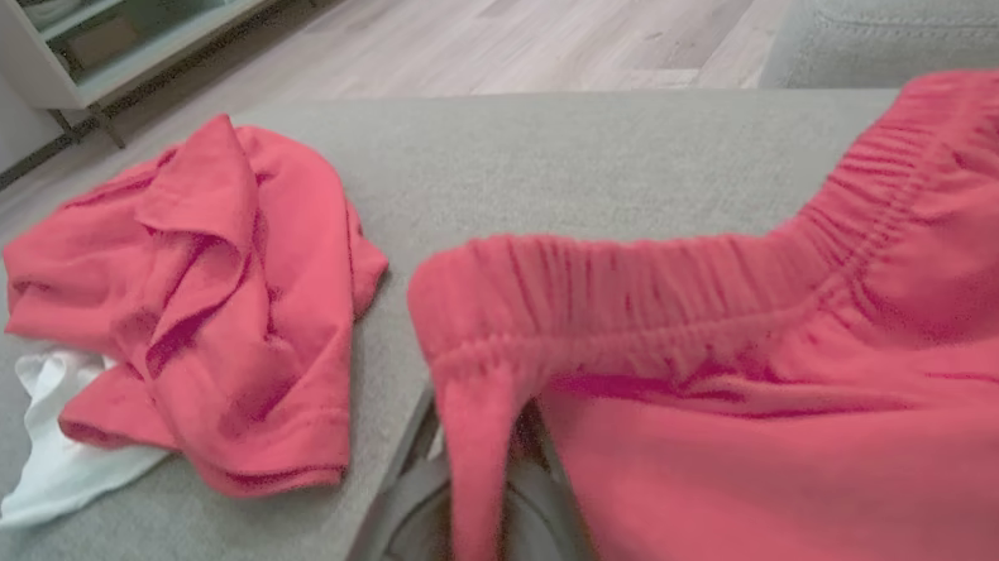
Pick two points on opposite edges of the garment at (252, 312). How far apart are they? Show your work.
Real size ≈ 12.5 cm
Edge pixels: (61, 421), (372, 245)
Size in the image = √((372 − 61)² + (421 − 245)²) = 357 px
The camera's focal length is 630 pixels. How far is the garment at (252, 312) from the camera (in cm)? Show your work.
Distance = focal length × real size / size in the image = 630 × 12.5 / 357 = 22.1 cm
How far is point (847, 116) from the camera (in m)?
0.244
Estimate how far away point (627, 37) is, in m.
1.256
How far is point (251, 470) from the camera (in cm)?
16.7
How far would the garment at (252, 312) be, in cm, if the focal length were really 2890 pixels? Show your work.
Distance = focal length × real size / size in the image = 2890 × 12.5 / 357 = 101.2 cm
